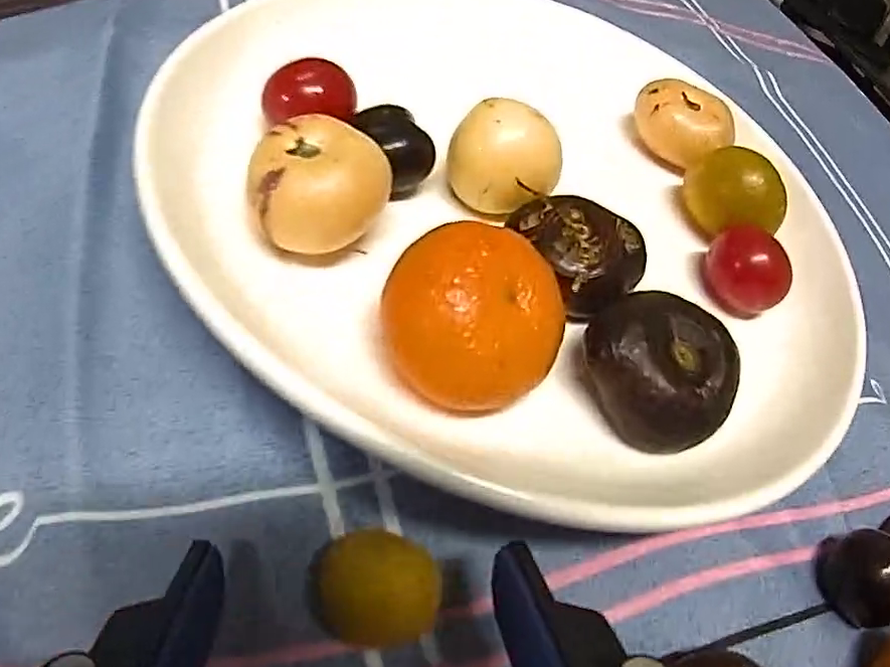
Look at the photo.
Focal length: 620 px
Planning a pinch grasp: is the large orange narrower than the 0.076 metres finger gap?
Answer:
Yes.
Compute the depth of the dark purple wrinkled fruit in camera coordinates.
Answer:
From the viewpoint of this photo, the dark purple wrinkled fruit is 0.142 metres away.
